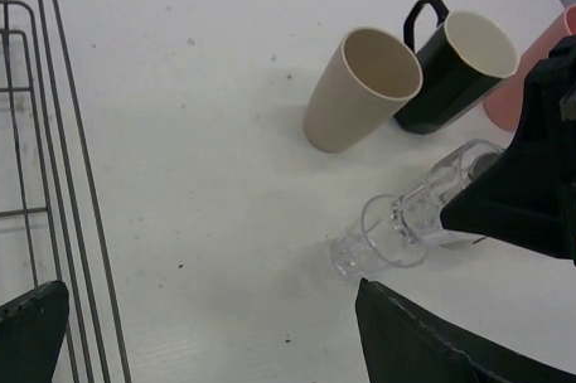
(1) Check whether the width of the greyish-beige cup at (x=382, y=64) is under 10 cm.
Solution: yes
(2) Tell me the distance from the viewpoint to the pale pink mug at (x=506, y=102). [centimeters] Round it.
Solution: 57
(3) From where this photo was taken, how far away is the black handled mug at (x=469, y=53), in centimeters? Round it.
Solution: 48
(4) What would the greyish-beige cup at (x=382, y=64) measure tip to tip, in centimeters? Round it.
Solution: 12
